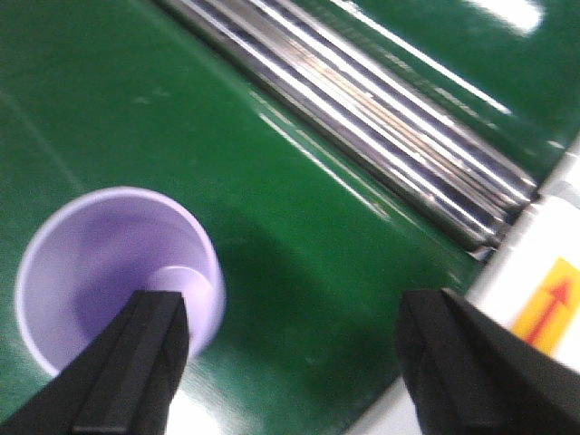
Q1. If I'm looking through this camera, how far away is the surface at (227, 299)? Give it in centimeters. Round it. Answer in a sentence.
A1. The range from the camera to the surface at (227, 299) is 28 cm.

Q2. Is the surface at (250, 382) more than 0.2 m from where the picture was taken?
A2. Yes.

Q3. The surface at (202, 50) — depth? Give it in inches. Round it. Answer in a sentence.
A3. Looking through the camera, the surface at (202, 50) is about 13 in away.

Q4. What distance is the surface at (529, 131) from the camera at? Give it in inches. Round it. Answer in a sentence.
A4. The surface at (529, 131) appears at a camera distance of 13 in.

